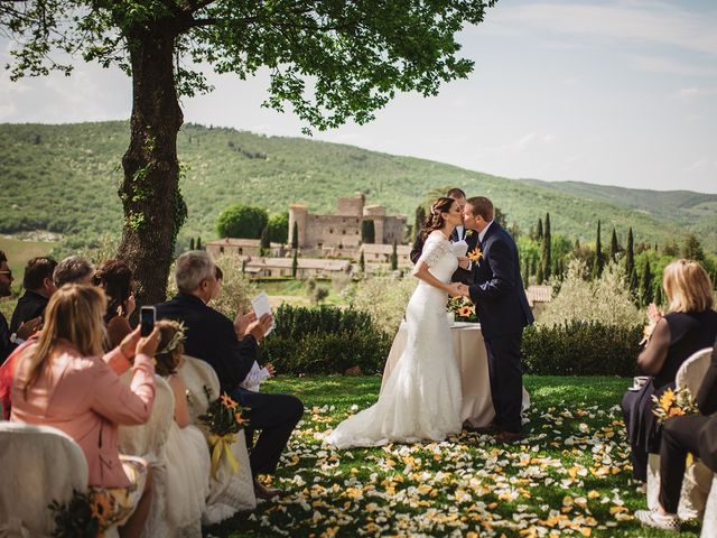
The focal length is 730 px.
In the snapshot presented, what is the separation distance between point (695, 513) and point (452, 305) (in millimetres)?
3980

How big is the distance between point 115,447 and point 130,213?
919 centimetres

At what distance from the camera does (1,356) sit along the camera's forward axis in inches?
228

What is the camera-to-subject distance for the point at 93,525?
3.63 m

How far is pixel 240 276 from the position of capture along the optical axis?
55969mm

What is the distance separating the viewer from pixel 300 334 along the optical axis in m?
14.8

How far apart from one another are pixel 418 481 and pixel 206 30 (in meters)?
12.0

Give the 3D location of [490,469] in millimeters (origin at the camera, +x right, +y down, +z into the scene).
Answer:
(1157, 1757, 6434)

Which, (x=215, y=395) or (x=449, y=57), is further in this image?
(x=449, y=57)

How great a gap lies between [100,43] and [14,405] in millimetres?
11684

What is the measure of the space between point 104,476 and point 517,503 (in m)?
3.09

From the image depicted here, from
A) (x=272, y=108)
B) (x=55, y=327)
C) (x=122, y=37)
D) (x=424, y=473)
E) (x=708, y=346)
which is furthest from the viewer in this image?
(x=272, y=108)

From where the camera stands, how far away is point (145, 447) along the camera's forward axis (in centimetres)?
444

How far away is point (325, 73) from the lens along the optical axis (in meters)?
14.5

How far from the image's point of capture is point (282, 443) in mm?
5848

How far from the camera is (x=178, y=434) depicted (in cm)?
466

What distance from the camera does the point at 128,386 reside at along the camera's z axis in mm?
4098

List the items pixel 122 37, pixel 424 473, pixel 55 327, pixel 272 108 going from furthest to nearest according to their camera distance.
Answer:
pixel 272 108
pixel 122 37
pixel 424 473
pixel 55 327

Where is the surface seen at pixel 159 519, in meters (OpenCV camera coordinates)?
(-1.20, 1.51, 4.42)

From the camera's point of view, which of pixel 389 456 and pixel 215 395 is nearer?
pixel 215 395

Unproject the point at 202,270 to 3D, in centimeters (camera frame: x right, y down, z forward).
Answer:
(-109, 1, 513)

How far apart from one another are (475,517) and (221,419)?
1.92m
